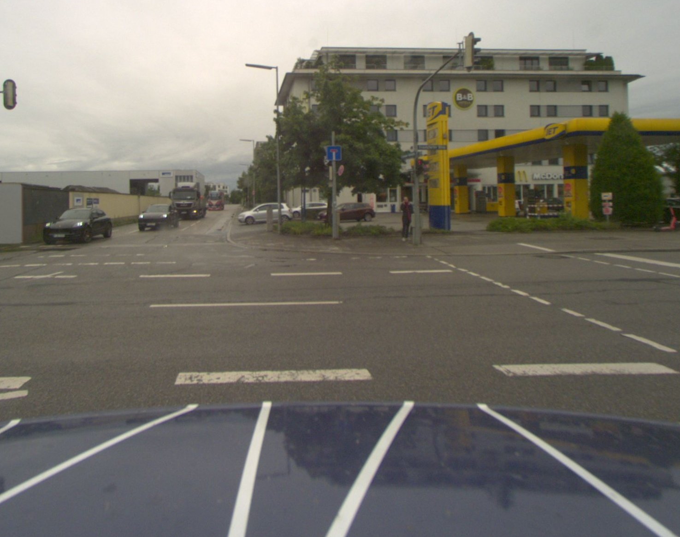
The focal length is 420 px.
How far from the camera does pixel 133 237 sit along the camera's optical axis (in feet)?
69.3

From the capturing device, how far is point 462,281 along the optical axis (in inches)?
397

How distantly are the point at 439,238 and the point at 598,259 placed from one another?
5.91m

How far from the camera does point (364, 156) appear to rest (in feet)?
59.4

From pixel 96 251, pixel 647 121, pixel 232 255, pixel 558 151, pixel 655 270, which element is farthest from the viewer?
pixel 558 151

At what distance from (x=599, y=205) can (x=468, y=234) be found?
6666 mm

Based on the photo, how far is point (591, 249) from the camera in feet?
52.1

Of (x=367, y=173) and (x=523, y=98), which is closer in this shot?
(x=367, y=173)

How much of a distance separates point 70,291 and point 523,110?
50.7 m

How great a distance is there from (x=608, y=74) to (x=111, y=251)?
54574 millimetres

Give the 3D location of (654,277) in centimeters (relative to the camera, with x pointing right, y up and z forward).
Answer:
(674, -5, 1077)

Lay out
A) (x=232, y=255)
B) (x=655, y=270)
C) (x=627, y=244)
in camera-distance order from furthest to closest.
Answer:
(x=627, y=244) → (x=232, y=255) → (x=655, y=270)

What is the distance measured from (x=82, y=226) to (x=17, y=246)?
280 centimetres

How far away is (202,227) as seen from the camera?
28866 millimetres

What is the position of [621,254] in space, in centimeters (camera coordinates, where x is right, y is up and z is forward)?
(856, 63, 1501)

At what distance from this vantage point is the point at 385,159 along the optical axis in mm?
17883

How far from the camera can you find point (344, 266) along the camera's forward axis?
489 inches

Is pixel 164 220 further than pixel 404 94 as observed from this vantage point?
No

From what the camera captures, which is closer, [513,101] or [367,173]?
[367,173]

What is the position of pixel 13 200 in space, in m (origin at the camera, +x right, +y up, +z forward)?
(-14.74, 2.86, 16.50)

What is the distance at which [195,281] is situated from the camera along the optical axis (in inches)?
374

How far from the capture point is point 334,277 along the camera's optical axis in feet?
34.3

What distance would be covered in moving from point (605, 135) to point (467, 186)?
56.4 feet
